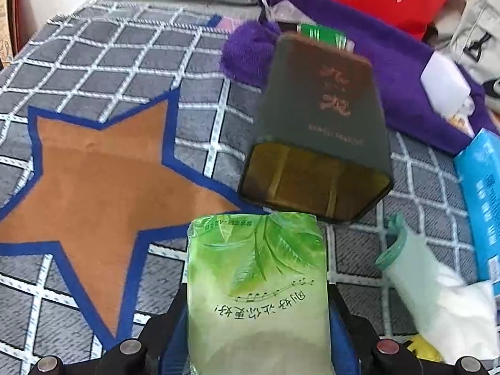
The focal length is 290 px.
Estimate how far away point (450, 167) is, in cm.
26.0
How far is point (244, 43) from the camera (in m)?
0.21
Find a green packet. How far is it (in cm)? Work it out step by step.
Pixel: (256, 271)
Opposite edges: (188, 313), (327, 302)
Size in the image = √((327 - 188)² + (313 - 302)²) = 139 px
Actual size ≈ 5.0 cm
Distance from the camera = focal length · actual size / size in the image = 290 · 5.0 / 139 = 10.4 cm
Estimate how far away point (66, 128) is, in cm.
17.4
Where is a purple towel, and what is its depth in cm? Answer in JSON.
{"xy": [399, 58], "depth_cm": 33.5}
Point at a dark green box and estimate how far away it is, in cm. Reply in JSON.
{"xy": [319, 148], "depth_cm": 13.7}
